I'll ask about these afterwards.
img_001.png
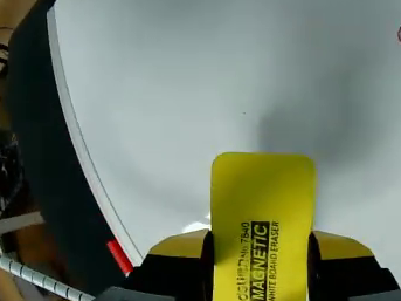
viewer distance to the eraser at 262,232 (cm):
9.8
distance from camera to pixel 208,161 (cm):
20.8
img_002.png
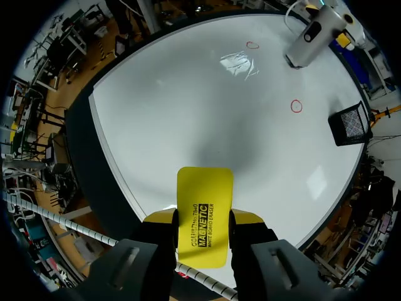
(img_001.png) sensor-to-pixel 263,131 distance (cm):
19.4
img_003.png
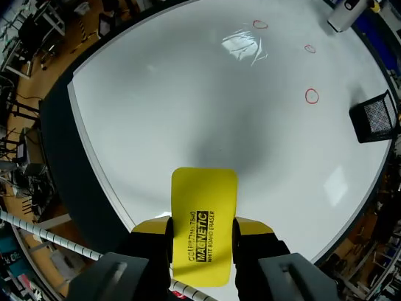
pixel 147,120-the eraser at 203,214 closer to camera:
eraser at 203,214
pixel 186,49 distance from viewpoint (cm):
21.1
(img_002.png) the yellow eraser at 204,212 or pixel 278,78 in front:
yellow eraser at 204,212
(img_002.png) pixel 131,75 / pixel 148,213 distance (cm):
27.1
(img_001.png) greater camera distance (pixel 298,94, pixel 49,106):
pixel 49,106
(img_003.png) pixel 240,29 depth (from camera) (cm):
21.2
